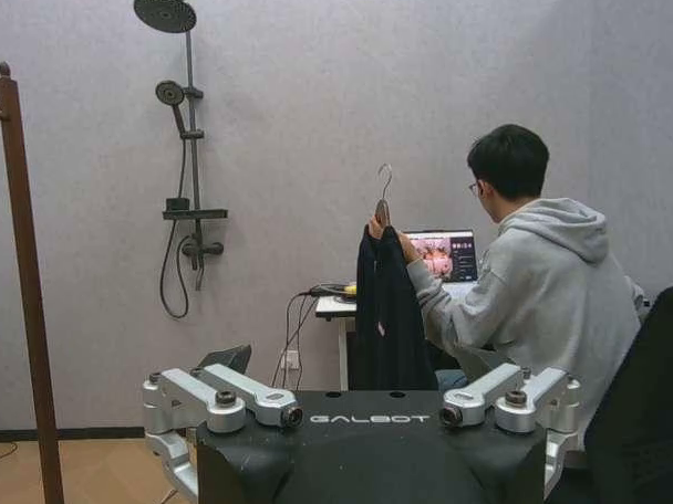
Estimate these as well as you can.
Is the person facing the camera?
No, the person is turned away from the camera.
How much farther away does the surface at (423, 91) sit than the pale grey hoodie located at (539, 291)?
about 3.2 feet
What is the distance between the camera and the surface at (23, 53)?
about 6.7 feet
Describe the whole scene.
A person sits at a desk with an open laptop, holding up a dark garment on a hanger. A shower set is mounted on the plain wall to the left, and a brown post stands near the left edge. Black and silver robot parts fill the bottom of the view.
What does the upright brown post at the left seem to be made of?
Wood
